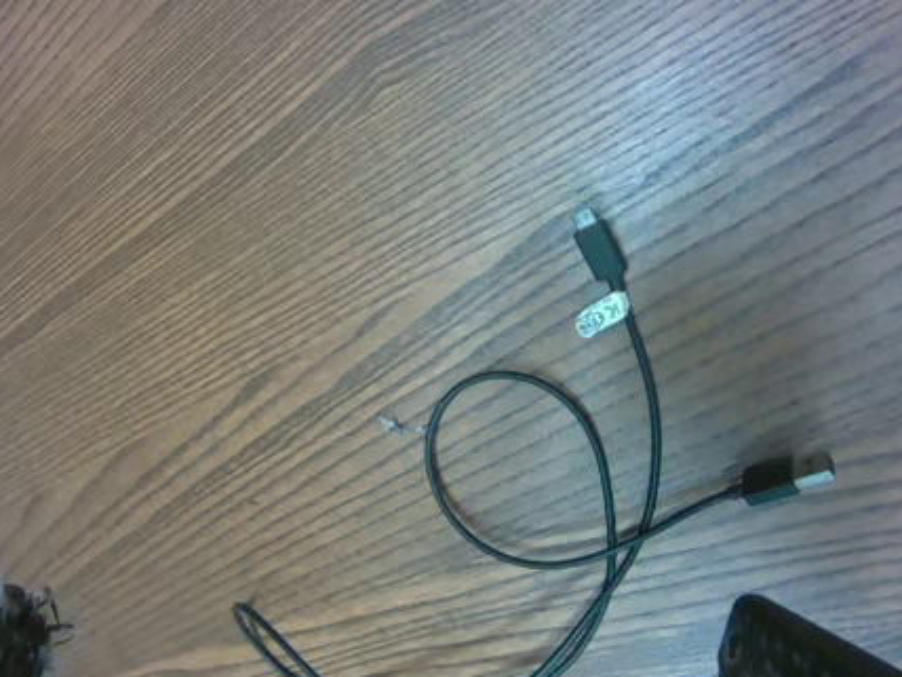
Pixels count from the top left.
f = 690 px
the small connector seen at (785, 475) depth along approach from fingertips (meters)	0.139
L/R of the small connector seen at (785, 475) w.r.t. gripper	right
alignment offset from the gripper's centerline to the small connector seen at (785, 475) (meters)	0.142 right and 0.065 down
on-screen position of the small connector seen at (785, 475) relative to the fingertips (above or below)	above
